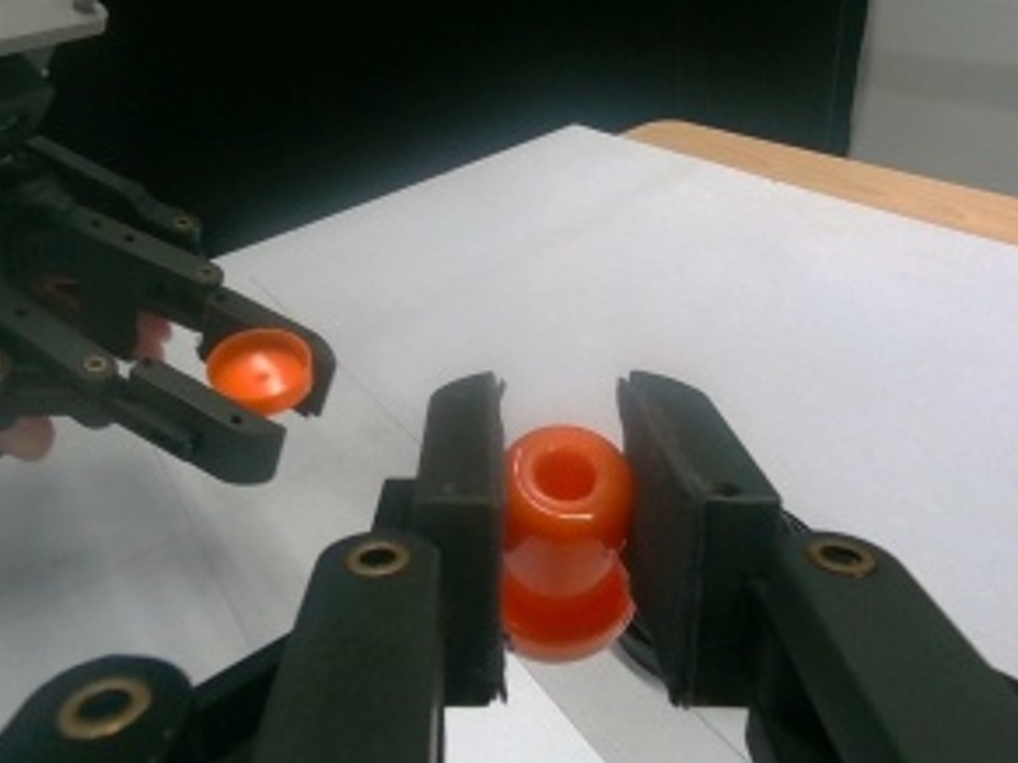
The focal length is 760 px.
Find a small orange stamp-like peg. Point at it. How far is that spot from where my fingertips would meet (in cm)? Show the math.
Where the fingertips would meet: pixel (555, 439), depth ≈ 11.2 cm
Small orange stamp-like peg: pixel (264, 355), depth ≈ 20.2 cm
Ahead = object depth − fingertip depth = 20.2 − 11.2 = 9.0 cm
Right of the fingertips ≈ -7.0 cm
Down from the fingertips ≈ -1.7 cm
Distance = √(ahead² + right² + down²) = √(9.0² + (-7.0)² + (-1.7)²) = 11.5 cm
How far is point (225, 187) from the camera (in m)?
0.587
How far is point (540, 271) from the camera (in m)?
0.423
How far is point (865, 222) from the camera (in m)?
0.414
